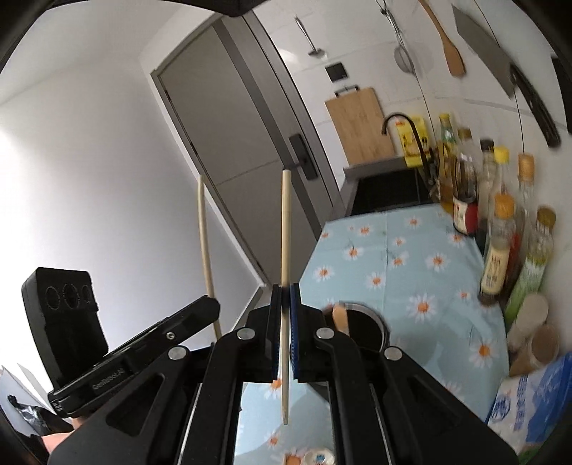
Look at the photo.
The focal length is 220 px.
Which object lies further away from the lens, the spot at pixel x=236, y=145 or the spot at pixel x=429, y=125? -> The spot at pixel x=236, y=145.
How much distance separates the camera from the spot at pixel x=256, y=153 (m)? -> 1.28 m.
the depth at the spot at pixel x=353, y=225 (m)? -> 0.69 m.
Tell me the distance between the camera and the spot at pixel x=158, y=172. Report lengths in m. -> 1.28 m.
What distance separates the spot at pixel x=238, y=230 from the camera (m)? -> 1.74 m.
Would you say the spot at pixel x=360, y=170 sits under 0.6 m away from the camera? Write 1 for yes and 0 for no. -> 0
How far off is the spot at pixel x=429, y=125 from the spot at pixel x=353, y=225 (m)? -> 0.70 m.
